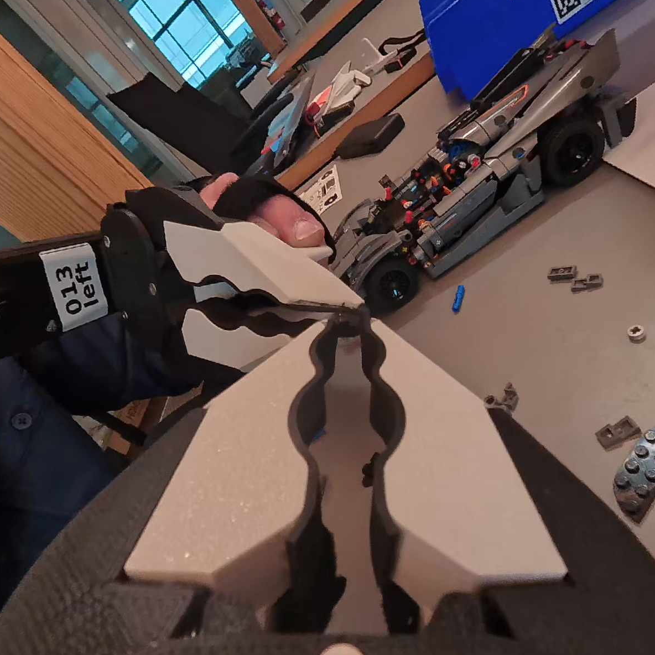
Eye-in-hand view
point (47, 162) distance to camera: 72.0 cm
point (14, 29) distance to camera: 397.8 cm
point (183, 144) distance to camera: 142.2 cm
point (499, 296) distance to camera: 30.9 cm
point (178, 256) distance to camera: 20.5 cm
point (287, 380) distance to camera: 10.2 cm
